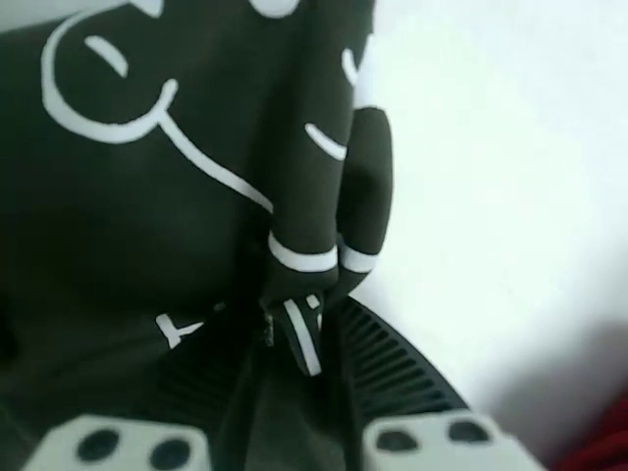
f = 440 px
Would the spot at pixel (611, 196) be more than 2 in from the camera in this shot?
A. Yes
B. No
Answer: A
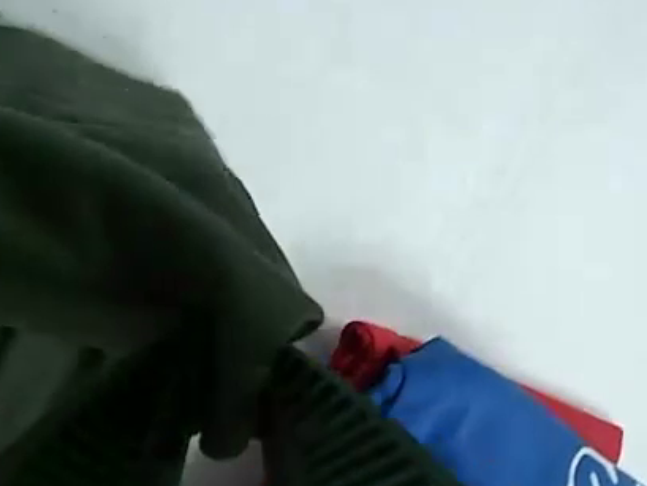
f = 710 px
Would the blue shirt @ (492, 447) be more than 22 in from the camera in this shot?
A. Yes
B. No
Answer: B
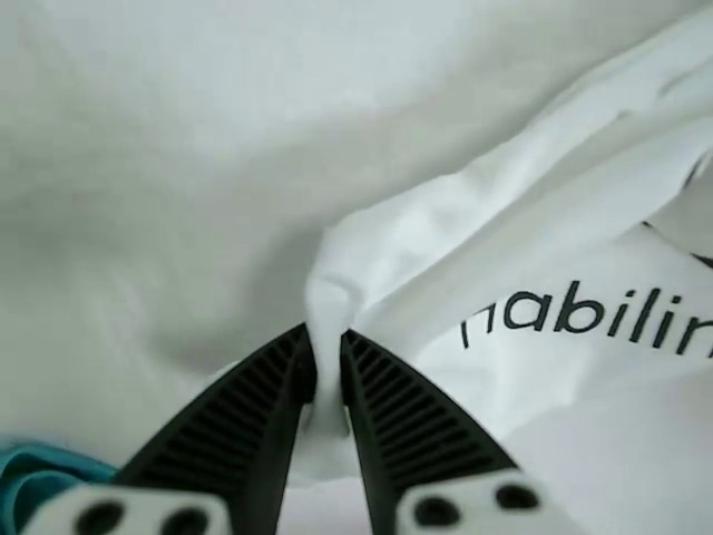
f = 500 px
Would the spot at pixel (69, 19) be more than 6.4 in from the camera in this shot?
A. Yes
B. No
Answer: B
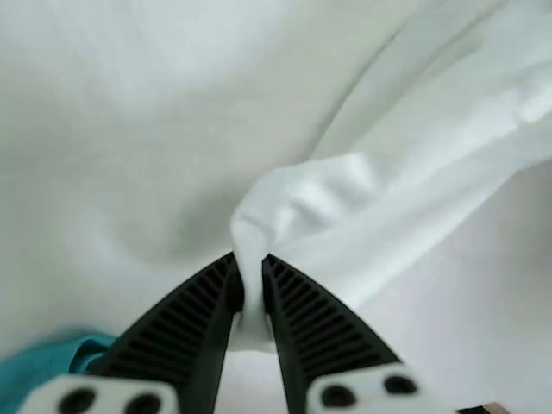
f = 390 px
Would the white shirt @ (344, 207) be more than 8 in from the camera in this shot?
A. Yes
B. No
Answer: B
